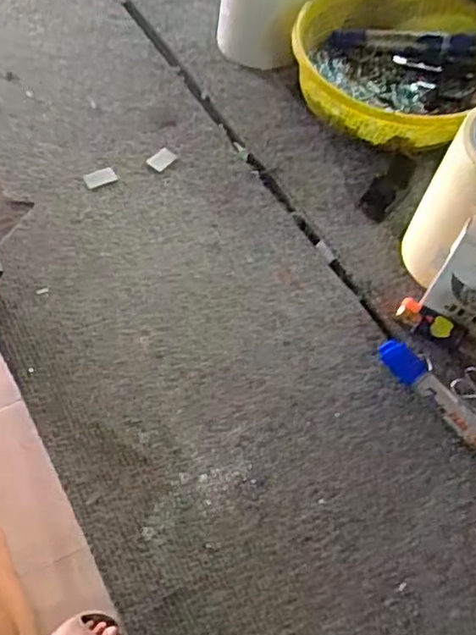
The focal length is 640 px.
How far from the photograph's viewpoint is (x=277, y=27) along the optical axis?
0.61m

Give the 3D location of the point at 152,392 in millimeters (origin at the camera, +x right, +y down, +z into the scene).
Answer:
(-62, 54, 447)

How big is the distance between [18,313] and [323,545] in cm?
27.8

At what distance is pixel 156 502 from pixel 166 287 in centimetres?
17.0

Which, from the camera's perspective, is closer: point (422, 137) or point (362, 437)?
point (362, 437)

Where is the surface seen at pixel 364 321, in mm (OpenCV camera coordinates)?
(94, 4, 493)

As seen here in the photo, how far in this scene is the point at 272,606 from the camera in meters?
0.38

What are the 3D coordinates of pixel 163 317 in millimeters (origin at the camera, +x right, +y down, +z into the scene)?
(-57, 0, 482)

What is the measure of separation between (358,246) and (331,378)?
0.12 meters

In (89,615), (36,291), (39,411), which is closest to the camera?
(39,411)

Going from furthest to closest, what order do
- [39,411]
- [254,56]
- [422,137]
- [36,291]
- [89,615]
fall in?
[89,615] > [254,56] > [422,137] > [36,291] > [39,411]

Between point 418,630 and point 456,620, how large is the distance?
24mm

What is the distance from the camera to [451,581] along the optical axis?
39.1cm

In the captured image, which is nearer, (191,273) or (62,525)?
(191,273)

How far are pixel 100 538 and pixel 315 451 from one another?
0.504ft

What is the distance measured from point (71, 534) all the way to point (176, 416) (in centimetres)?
105.7

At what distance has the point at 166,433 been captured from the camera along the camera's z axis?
1.417 feet

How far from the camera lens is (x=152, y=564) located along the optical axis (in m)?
0.39

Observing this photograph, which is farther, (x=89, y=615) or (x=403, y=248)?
(x=89, y=615)

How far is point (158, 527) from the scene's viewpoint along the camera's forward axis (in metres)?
0.40

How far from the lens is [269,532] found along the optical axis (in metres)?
0.40

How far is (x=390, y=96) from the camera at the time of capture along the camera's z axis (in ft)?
2.00

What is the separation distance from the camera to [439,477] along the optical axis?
42.7 centimetres
